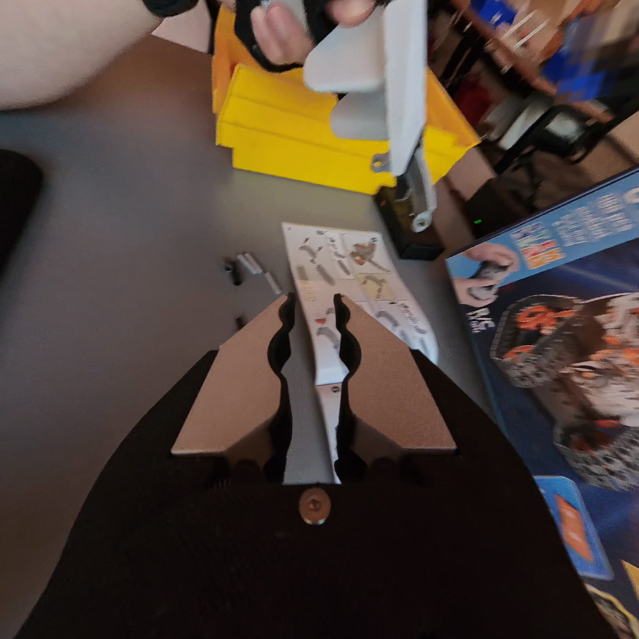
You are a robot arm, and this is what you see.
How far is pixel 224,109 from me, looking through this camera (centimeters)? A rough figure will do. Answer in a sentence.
Pixel 224,109 lies at roughly 25 centimetres from the camera.

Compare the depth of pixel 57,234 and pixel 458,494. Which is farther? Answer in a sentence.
When pixel 57,234 and pixel 458,494 are compared by camera distance, the farther is pixel 57,234.

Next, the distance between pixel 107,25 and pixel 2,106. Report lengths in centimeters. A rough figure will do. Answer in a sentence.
The real-world distance between pixel 107,25 and pixel 2,106 is approximately 12 centimetres.

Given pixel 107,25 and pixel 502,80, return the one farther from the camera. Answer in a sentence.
Depth comparison of pixel 107,25 and pixel 502,80: the farther is pixel 502,80.

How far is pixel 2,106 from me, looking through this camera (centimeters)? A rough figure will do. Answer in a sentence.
Seen from the camera, pixel 2,106 lies at a depth of 23 centimetres.

